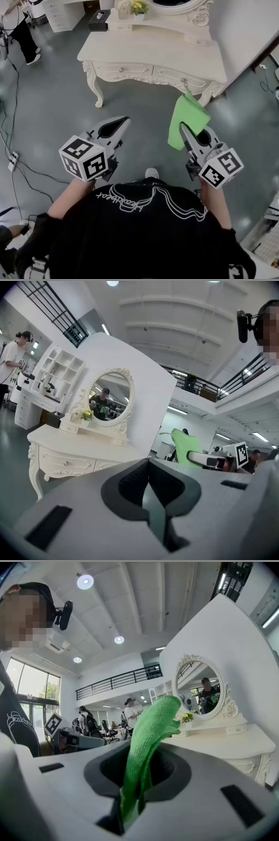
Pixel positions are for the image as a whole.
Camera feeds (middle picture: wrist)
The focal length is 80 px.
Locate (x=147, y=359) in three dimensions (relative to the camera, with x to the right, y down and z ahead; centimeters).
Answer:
(13.0, -122.9, 140.5)

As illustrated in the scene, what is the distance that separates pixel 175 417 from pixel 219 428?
2.760 metres

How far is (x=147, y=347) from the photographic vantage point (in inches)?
178.45

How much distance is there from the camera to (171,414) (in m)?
3.823

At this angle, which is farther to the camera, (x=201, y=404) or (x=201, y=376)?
(x=201, y=376)

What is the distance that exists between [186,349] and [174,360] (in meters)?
1.109

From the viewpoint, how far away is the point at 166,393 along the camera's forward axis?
1.254 m

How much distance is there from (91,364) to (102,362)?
1.118 ft

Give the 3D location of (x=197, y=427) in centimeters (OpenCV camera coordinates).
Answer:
(289.1, 35.6, 353.3)

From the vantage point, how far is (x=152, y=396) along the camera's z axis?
49.63 inches

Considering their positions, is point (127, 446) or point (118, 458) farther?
point (127, 446)

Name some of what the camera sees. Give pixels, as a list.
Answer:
- oval mirror (109,397)

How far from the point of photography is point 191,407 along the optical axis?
291.0 centimetres

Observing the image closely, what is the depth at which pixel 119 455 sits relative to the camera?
683mm

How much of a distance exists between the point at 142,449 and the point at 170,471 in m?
1.210

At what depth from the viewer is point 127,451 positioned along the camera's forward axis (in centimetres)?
83.7

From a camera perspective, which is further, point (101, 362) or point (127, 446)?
point (101, 362)

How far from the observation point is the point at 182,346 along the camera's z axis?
3.340 metres
